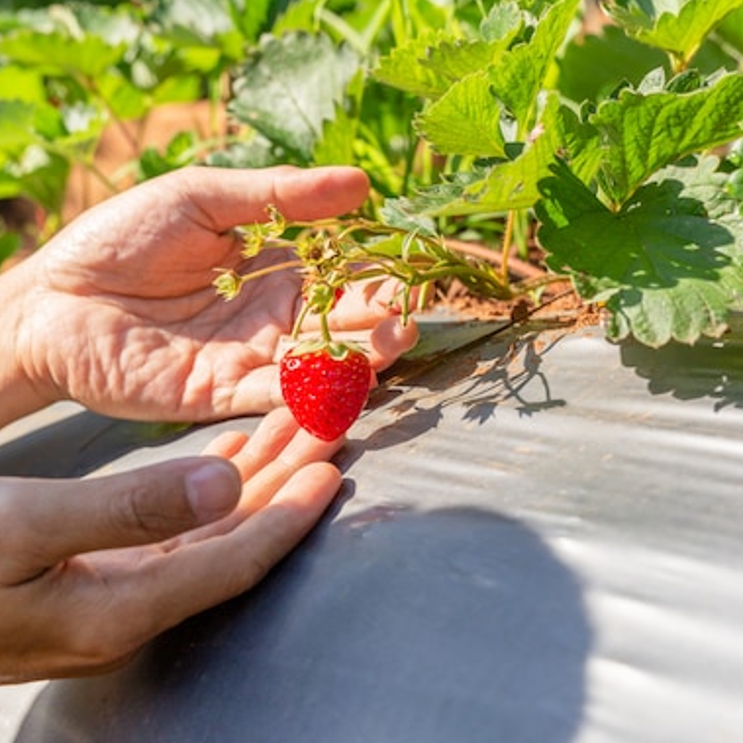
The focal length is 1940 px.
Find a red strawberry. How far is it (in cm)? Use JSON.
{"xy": [326, 387], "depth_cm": 61.0}
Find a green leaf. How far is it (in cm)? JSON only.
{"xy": [655, 253], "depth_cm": 60.2}
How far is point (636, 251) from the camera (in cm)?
60.4
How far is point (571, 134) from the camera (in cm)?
62.0
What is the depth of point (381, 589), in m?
0.551
